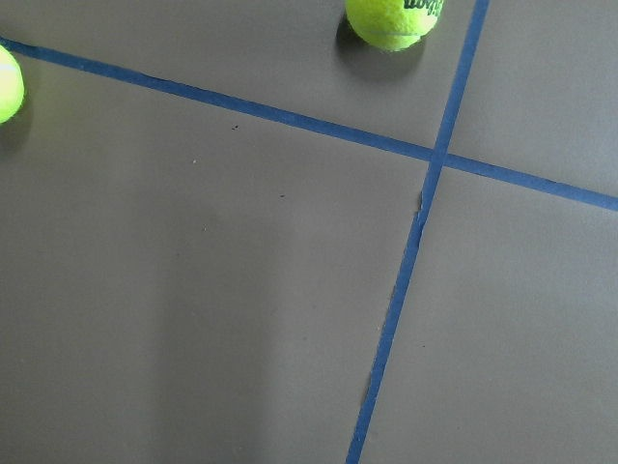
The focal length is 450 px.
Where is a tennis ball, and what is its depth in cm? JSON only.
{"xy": [391, 24], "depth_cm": 29.3}
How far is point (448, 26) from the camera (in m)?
0.341
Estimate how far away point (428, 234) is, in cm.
35.0
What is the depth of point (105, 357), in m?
0.363
